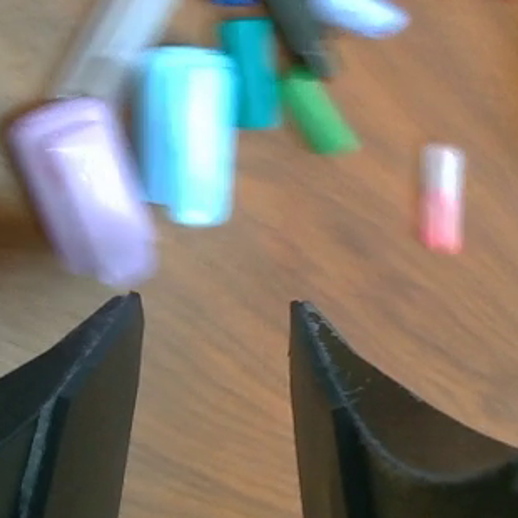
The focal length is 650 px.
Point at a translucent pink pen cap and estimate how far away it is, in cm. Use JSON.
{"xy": [69, 149], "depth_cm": 14.7}
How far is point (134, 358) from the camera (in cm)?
13.3
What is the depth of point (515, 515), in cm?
3.5
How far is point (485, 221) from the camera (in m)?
0.276
